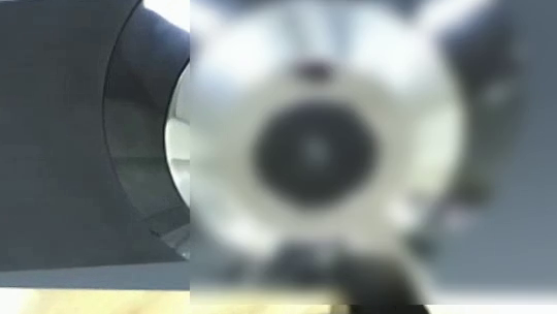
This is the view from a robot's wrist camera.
<question>What distance separates the point at (42, 26) from the camera? Use cm. Roughly is fine.</question>
<answer>24 cm, roughly.</answer>
<question>The point at (355, 217) is how far from the camera? Use cm. Roughly is fine.</question>
<answer>I'd say 25 cm.</answer>
<question>What distance separates the point at (42, 26) from the point at (355, 217)? Use cm. Roughly is fine.</question>
<answer>Somewhere around 12 cm.</answer>
<question>Tell me how far into the scene the point at (262, 218) sits, measured from the camera. Use cm. Roughly is fine.</question>
<answer>That's 26 cm.</answer>
<question>Depth to the point at (45, 148), please. Use cm. Roughly is fine.</question>
<answer>Around 26 cm.</answer>
<question>Compute the norm of the vector from the point at (262, 218) to the point at (392, 23). Use cm. Roughly is fine.</question>
<answer>Straight line: 8 cm.</answer>
